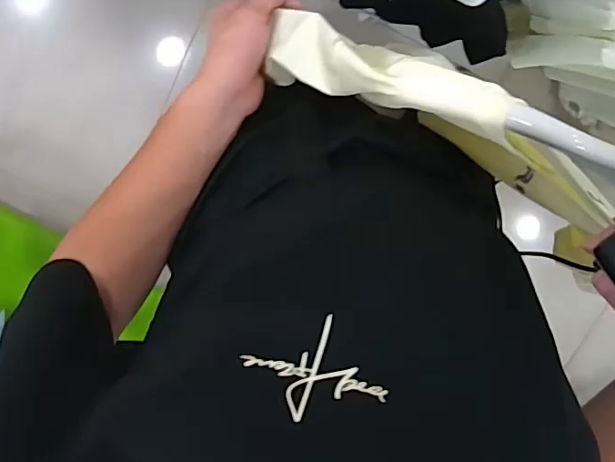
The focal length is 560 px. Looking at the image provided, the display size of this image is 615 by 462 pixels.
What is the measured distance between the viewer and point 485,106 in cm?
35.1

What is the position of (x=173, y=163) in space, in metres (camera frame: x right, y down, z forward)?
(-0.110, -0.055, 0.450)

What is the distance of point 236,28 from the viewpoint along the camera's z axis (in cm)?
47.6

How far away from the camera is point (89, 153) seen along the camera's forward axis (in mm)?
1550

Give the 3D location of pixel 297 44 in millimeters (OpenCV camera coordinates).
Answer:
(-8, -167, 485)

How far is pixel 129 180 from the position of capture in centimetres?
45.1

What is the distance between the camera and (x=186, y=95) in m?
0.467

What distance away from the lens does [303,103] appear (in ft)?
1.752

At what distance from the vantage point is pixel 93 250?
0.432 m

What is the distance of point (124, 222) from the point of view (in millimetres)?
437

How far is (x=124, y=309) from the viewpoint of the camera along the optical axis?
448 millimetres
